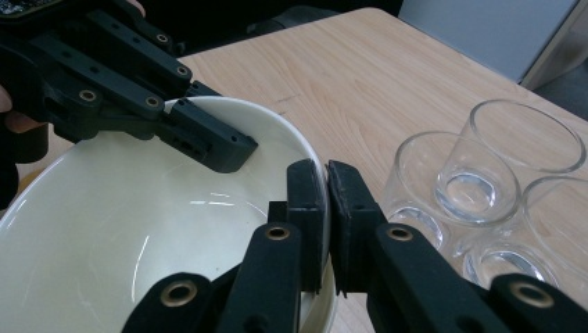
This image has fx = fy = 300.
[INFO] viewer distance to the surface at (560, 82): 56.6 in
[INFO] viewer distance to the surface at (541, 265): 9.1 in
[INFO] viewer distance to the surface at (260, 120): 5.1 in
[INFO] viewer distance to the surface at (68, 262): 5.0 in
